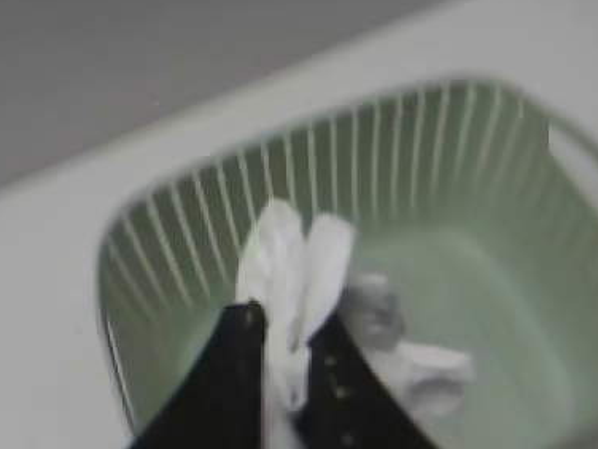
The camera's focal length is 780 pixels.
<question>Determine whether the sage-green lattice basket @ (484,144) is located at a distance greater than 200 millimeters from the camera. Write 1 for yes and 0 for no. Answer "not visible" if you can't see it.</question>
<answer>1</answer>
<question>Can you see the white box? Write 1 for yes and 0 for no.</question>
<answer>0</answer>
